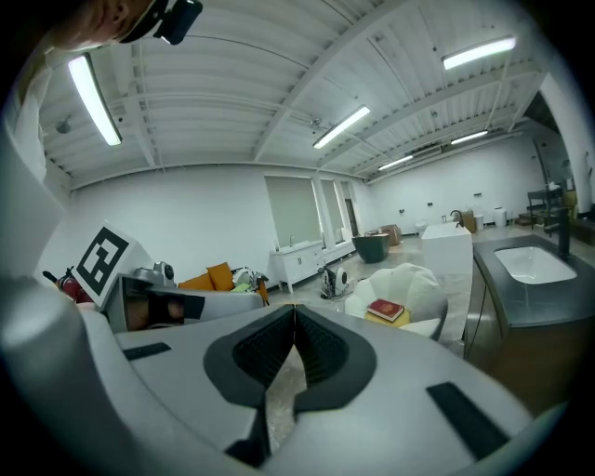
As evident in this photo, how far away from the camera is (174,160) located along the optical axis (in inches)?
73.41

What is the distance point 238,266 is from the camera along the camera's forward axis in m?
2.518

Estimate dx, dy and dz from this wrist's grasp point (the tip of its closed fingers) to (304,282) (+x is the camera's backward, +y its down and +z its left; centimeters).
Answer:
(-283.8, 90.2, -22.0)

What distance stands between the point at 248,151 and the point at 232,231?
66.53 inches

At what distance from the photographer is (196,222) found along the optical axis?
2.222m

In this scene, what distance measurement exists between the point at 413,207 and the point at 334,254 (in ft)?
11.653

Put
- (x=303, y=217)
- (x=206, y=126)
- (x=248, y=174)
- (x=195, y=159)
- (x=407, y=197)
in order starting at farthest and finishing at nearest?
(x=407, y=197), (x=303, y=217), (x=248, y=174), (x=195, y=159), (x=206, y=126)

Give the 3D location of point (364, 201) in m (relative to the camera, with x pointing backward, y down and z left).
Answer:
(-5.191, -1.441, -2.791)

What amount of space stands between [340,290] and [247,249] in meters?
1.823

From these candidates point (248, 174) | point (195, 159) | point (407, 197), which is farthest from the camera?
point (407, 197)

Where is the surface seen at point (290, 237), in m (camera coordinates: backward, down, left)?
(-3.237, 0.000, 0.092)

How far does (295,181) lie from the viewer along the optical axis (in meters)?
3.597

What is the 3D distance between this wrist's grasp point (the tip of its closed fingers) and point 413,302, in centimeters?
138.1

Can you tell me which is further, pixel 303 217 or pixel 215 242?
pixel 303 217

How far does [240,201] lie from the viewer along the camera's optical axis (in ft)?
8.872

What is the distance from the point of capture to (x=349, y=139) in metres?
2.780

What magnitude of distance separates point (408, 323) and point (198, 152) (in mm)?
3688

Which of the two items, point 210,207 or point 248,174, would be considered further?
point 248,174

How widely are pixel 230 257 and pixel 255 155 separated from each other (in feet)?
6.833

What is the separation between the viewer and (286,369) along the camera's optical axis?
1.028 meters

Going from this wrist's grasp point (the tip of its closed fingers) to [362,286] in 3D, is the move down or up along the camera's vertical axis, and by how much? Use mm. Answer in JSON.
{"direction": "down", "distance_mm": 465}

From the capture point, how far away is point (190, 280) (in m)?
2.009

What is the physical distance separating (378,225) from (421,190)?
2174mm

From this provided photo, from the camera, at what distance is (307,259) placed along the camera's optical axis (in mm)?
2831

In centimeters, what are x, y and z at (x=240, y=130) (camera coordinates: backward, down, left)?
(-195.1, -178.7, 90.3)

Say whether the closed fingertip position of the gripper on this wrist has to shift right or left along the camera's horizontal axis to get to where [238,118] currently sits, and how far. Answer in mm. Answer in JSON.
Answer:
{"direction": "left", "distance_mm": 839}

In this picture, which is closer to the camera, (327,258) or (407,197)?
(327,258)
